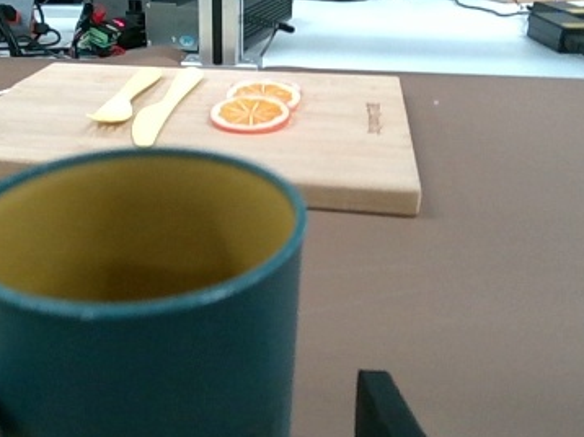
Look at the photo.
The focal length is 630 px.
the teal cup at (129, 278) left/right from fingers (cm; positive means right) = -1.2
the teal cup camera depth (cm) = 17.5
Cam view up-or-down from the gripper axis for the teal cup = up
